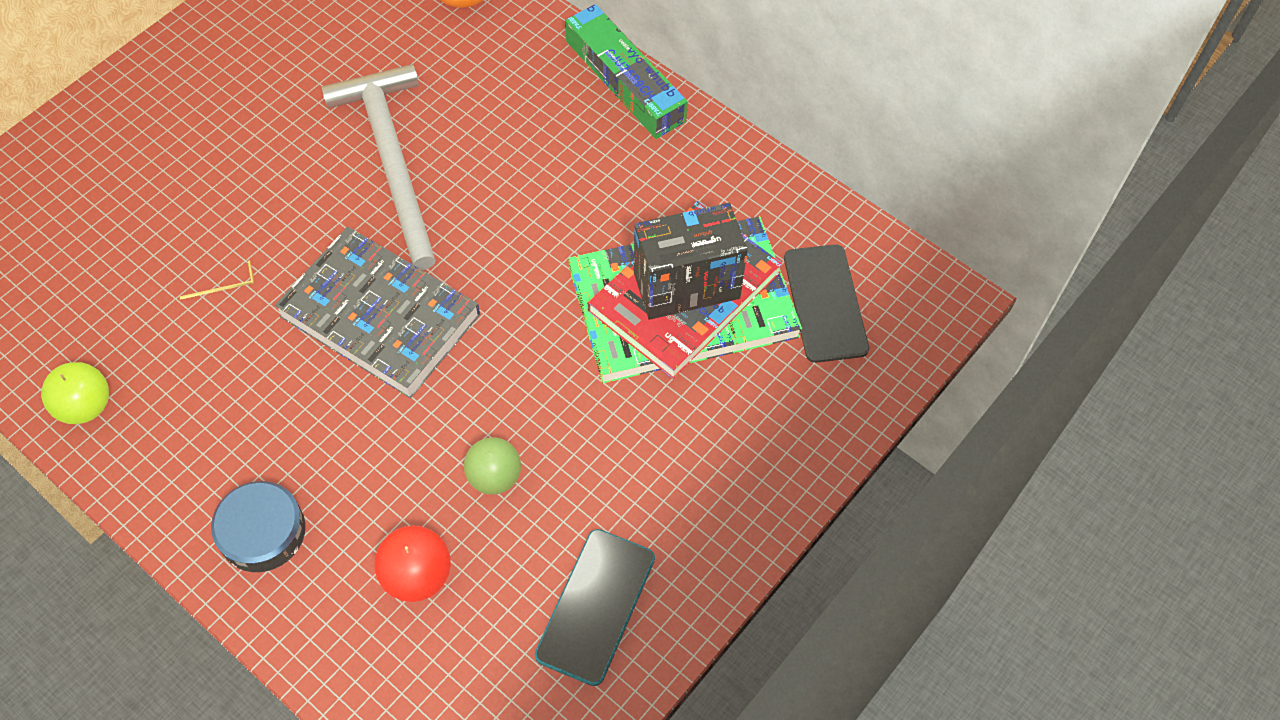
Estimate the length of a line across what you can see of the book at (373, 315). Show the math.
True size: about 12.7 cm
Opposite edges: (346, 358), (407, 262)
Apparent size = sqrt((407 - 346)^2 + (358 - 262)^2) = 114 px
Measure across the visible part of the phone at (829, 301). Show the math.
True size: about 7.0 cm
Opposite edges: (795, 310), (856, 296)
Apparent size = sqrt((856 - 795)^2 + (310 - 296)^2) = 63 px
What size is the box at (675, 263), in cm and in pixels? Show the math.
True size: about 12.1 cm
Opposite edges: (634, 273), (746, 247)
Apparent size = sqrt((746 - 634)^2 + (273 - 247)^2) = 115 px
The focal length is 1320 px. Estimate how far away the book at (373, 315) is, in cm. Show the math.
Depth = focal length * true size / apparent size = 1320 * 12.7 / 114 = 147.1 cm
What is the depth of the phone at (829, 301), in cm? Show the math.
Depth = focal length * true size / apparent size = 1320 * 7.0 / 63 = 146.7 cm
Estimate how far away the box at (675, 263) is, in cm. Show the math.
Depth = focal length * true size / apparent size = 1320 * 12.1 / 115 = 138.9 cm
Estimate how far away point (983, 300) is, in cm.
144.7
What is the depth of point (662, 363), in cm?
137.2
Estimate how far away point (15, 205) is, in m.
1.492
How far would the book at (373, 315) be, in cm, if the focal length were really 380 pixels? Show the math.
Depth = focal length * true size / apparent size = 380 * 12.7 / 114 = 42.3 cm
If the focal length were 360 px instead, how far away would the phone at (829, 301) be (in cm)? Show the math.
Depth = focal length * true size / apparent size = 360 * 7.0 / 63 = 40.0 cm
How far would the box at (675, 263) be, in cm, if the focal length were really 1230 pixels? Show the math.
Depth = focal length * true size / apparent size = 1230 * 12.1 / 115 = 129.4 cm
